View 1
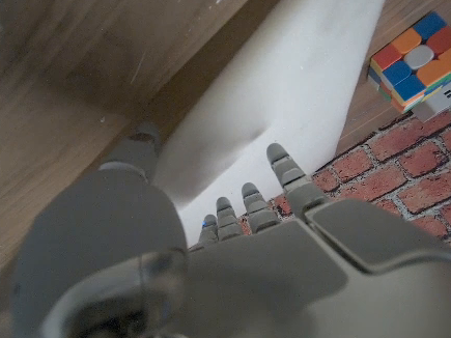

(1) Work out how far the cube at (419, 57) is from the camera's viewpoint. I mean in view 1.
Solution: Close to 248 mm.
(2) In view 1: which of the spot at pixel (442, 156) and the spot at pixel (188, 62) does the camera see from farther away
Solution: Farther: the spot at pixel (442, 156)
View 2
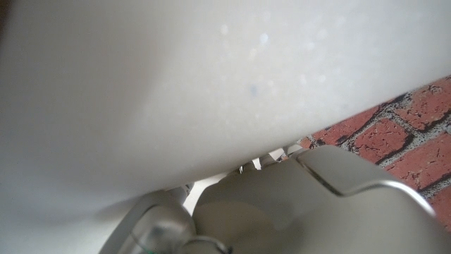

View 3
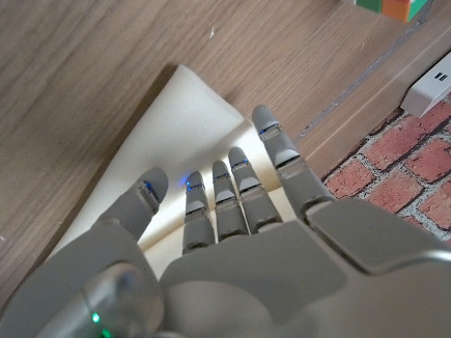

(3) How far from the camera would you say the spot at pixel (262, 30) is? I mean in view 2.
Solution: It's about 55 mm away.
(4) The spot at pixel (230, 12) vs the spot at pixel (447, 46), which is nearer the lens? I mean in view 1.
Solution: The spot at pixel (230, 12) is nearer the lens.
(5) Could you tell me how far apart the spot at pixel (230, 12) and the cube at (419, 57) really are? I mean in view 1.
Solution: About 216 mm, straight-line.
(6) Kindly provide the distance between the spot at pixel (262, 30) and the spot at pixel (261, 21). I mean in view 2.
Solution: Close to 3 mm.
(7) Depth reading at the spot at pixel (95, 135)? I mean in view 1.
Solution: It's 142 mm away.
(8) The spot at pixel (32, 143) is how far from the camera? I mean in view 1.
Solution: 120 mm or so.
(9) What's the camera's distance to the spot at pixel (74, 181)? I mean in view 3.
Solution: It's 151 mm away.
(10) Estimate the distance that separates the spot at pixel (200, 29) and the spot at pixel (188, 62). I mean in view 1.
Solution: Close to 17 mm.
